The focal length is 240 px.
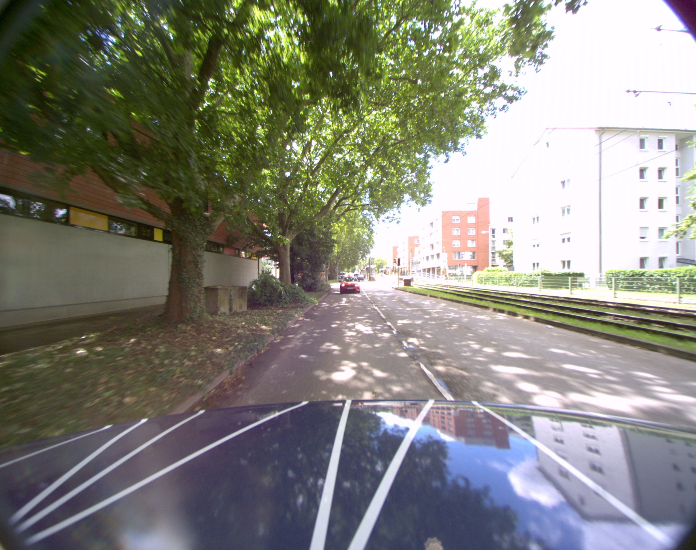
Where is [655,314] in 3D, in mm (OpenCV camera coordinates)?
(12172, 1441, 9715)

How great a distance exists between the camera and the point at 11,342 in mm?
5877

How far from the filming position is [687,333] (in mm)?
6480

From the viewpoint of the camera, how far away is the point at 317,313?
10964mm

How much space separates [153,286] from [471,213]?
59407mm

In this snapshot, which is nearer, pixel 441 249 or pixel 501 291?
pixel 501 291

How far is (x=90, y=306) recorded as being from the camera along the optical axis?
887 centimetres

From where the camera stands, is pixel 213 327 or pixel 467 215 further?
pixel 467 215

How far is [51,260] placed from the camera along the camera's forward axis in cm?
775

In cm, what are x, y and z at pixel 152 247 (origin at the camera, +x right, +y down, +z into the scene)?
(-940, -144, 1165)

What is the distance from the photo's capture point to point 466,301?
1320 cm

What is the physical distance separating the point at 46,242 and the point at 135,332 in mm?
5596

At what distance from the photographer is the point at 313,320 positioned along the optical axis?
30.4ft

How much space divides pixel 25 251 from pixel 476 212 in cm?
6355

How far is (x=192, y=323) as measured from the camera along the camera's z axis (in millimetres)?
5462

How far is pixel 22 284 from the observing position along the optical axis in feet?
23.1

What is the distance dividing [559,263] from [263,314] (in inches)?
1194

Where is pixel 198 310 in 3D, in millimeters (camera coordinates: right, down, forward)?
(-3532, 776, 5719)

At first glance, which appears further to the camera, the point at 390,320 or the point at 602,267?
the point at 602,267

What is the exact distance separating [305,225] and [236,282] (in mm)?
10618

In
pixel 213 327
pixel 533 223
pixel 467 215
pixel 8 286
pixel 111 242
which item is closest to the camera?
pixel 213 327

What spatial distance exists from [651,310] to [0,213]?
877 inches

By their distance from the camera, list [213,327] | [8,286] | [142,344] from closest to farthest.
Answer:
[142,344] → [213,327] → [8,286]
